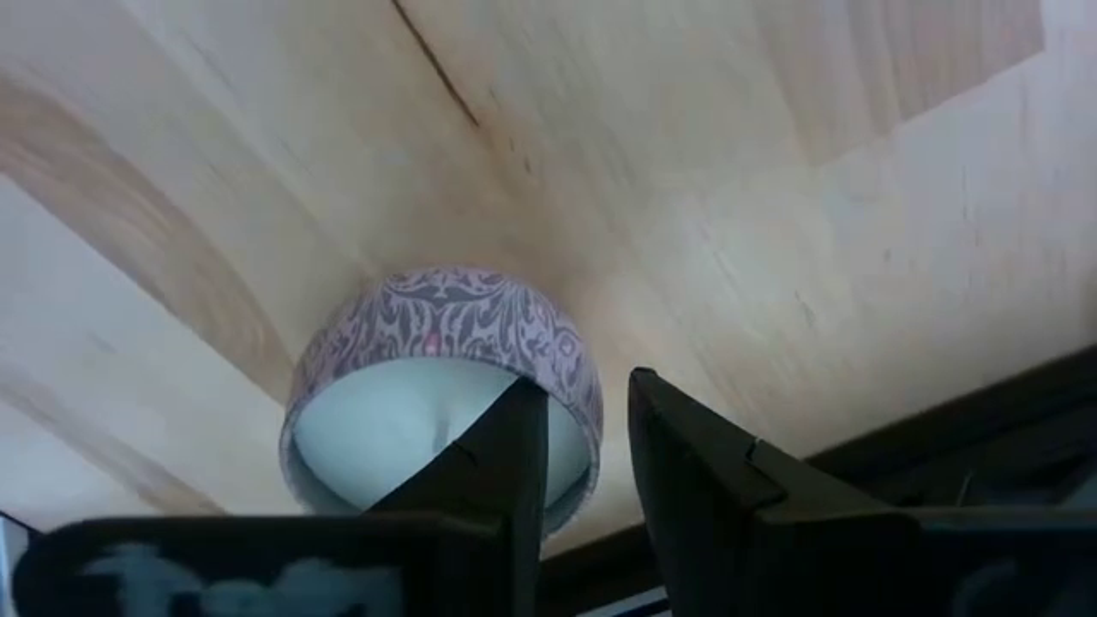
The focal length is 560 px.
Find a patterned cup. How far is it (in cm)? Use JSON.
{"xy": [463, 314], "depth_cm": 10.1}
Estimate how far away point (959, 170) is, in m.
0.112
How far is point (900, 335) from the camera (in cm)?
13.6
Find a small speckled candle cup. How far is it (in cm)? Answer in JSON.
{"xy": [432, 341], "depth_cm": 9.6}
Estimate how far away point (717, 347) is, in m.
0.137
